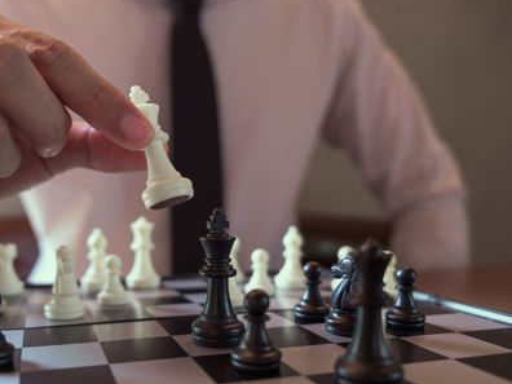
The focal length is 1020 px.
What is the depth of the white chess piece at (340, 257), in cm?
56.7
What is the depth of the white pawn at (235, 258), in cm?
60.7
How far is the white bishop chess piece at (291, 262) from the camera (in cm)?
58.5
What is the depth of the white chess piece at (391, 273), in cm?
55.5
